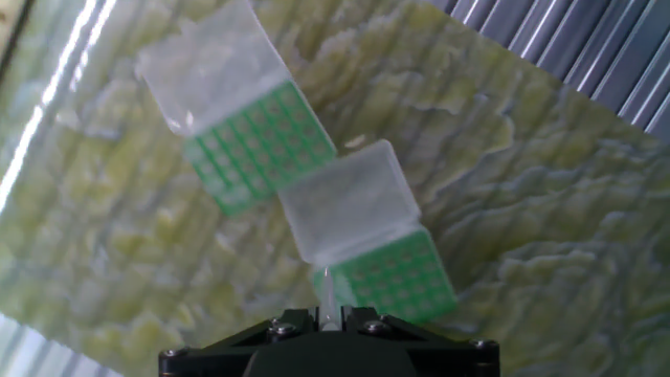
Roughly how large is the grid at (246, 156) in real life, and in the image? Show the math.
True span ~ 12.3 cm
Edge pixels: (203, 183), (315, 116)
Span in pixels = sqrt((315 - 203)**2 + (183 - 116)**2) = 131 px
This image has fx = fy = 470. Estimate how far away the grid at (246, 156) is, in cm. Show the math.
Distance = focal length * true span / span in pixels = 470 * 12.3 / 131 = 44.1 cm
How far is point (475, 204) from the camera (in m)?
0.586
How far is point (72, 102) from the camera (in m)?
0.567
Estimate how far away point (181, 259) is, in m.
0.599
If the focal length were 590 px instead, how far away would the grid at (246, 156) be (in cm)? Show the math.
Distance = focal length * true span / span in pixels = 590 * 12.3 / 131 = 55.4 cm
